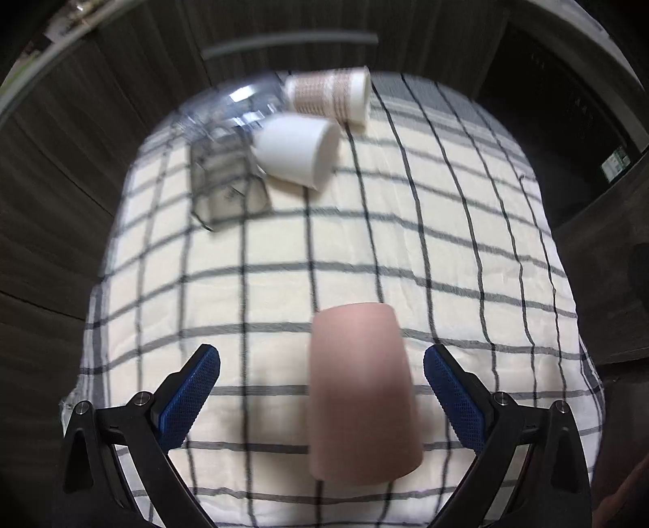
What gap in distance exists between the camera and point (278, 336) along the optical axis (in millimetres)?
198

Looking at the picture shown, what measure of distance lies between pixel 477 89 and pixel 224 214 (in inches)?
40.57

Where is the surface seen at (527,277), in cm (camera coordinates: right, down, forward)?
(22.6, 0.2, 20.6)

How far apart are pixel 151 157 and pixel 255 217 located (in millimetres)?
218

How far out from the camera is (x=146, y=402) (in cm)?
6.1

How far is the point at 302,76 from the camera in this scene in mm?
234

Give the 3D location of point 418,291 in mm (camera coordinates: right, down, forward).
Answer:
(85, 14, 207)

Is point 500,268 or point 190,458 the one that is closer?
point 190,458

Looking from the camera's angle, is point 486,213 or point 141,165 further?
point 141,165

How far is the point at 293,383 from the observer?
0.185 metres

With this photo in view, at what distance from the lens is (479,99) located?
629 millimetres

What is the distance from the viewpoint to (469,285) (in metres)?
0.207

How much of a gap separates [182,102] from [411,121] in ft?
3.135

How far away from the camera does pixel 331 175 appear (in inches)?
9.60

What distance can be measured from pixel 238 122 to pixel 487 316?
0.318m

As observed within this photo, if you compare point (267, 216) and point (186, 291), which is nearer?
point (186, 291)

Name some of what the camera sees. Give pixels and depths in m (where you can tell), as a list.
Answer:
- white cup (298, 148): 0.186 m
- checked cloth (446, 244): 0.221 m
- pink cup (361, 390)
- dark clear cup (219, 185)
- patterned paper cup (331, 96): 0.224 m

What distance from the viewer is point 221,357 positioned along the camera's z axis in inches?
7.54
